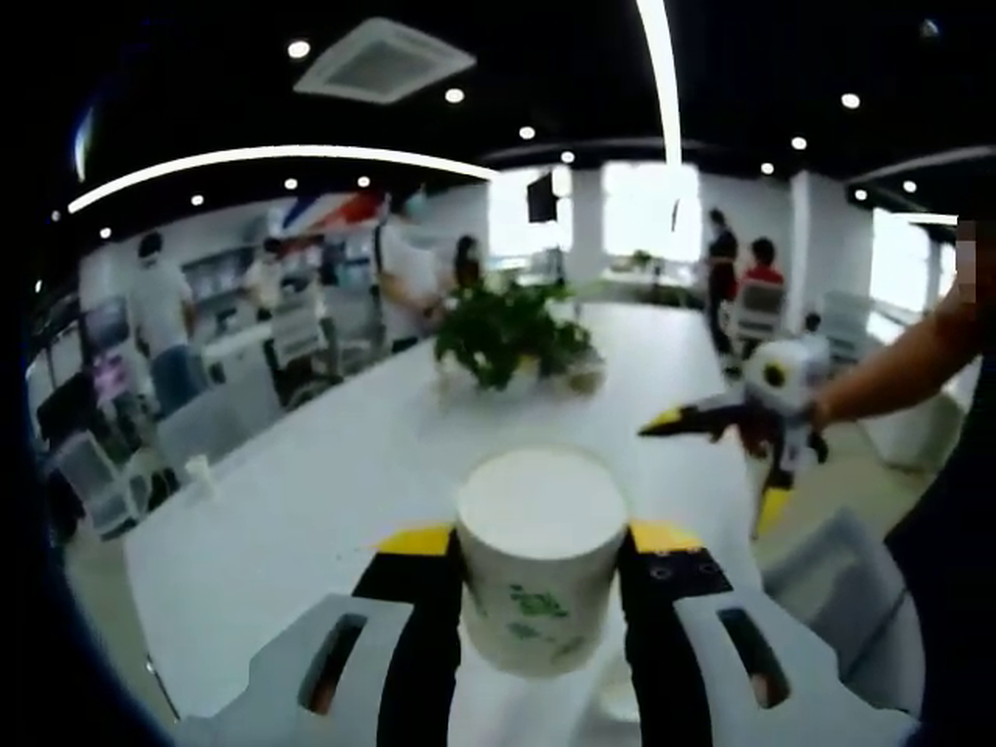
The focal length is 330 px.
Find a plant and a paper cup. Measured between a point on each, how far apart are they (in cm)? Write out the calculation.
Plant: at (495, 330), depth ≈ 70.8 cm
Paper cup: at (540, 512), depth ≈ 8.5 cm
Offset in the image plane ≈ 16.7 cm
Depth offset = 70.8 − 8.5 = 62.3 cm
Straight-line distance = √(offset in the image plane² + depth offset²) = √(16.7² + 62.3²) = 64.5 cm
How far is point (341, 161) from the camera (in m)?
3.96
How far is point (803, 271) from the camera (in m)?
3.25
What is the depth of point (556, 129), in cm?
377.3
